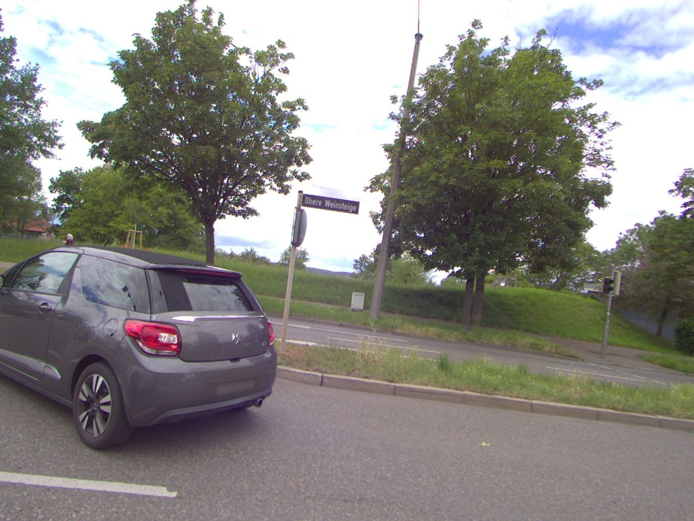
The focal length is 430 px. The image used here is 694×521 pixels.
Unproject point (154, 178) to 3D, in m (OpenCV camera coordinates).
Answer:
(-7.85, -3.20, 17.12)

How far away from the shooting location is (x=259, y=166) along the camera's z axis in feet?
42.2

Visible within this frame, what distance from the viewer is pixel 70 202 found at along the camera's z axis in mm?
58866

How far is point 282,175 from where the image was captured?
13.1 metres

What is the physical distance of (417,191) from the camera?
15149mm

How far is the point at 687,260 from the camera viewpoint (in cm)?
2114

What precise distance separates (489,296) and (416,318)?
10.2m

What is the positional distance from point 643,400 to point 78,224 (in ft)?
178

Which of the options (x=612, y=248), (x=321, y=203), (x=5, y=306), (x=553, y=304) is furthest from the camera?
(x=612, y=248)

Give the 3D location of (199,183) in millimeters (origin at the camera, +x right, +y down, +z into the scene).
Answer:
(-5513, -2755, 15704)

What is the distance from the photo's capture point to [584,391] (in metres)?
7.44

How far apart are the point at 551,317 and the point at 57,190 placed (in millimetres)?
61612

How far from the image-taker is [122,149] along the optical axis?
13.4 m

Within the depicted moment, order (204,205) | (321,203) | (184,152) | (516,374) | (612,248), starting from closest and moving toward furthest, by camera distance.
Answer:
(321,203), (516,374), (184,152), (204,205), (612,248)

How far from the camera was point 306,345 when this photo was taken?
29.5 feet

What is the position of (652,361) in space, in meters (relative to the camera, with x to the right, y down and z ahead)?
(12.41, 3.98, 18.08)

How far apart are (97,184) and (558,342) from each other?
52.7 meters

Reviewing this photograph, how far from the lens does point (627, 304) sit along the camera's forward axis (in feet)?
89.1

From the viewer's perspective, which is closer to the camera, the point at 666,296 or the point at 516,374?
the point at 516,374

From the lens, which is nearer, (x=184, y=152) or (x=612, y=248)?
(x=184, y=152)

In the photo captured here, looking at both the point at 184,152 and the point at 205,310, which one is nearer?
the point at 205,310

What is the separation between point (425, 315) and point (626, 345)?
1077cm

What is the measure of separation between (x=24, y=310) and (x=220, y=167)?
1150 centimetres
